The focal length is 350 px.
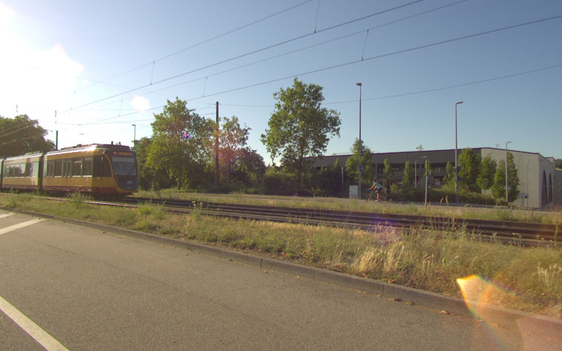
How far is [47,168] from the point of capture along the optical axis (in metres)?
28.4

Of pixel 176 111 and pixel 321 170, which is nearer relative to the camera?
pixel 321 170

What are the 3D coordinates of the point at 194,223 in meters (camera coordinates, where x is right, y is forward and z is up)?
(-2.39, 9.65, -1.29)

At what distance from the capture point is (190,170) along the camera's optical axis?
48604mm

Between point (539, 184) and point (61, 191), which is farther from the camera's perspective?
point (539, 184)

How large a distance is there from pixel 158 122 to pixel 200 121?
5.98m

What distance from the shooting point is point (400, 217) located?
43.5 ft

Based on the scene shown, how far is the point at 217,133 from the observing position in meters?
45.8

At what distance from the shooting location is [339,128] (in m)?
36.4

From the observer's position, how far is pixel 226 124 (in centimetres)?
4157

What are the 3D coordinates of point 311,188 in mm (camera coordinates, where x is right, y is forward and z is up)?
(2973, 35044, -1208)

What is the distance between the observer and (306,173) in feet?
119

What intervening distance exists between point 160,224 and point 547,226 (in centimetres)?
1095

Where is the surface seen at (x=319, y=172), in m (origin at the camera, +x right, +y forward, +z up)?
(4.37, 41.55, 0.38)

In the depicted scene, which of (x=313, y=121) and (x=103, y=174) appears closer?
(x=103, y=174)

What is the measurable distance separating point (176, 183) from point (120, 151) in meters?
41.3

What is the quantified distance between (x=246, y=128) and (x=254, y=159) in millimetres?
4288

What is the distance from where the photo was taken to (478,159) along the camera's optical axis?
37.9 meters

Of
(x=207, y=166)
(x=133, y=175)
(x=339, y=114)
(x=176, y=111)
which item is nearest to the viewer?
(x=133, y=175)

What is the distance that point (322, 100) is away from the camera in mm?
35757

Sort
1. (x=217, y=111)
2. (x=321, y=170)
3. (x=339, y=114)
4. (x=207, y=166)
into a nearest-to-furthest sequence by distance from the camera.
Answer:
1. (x=339, y=114)
2. (x=321, y=170)
3. (x=217, y=111)
4. (x=207, y=166)

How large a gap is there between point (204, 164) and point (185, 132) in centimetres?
611

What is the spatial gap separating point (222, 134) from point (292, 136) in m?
10.1
